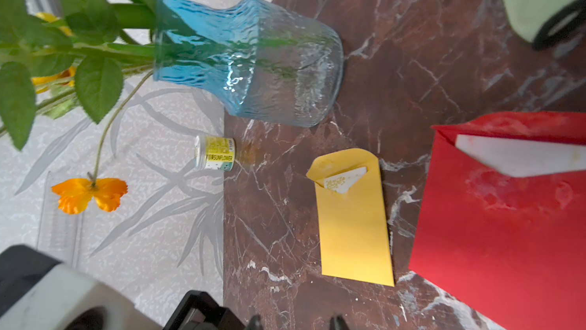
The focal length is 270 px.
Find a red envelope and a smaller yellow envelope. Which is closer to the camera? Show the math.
Red envelope: pixel (532, 247), depth: about 15.4 cm
Smaller yellow envelope: pixel (354, 240), depth: about 28.2 cm
Compare the depths: 15.4 < 28.2
Closer: red envelope
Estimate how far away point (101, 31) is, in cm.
21.4
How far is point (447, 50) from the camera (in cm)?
20.6
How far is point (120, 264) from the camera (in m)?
0.663
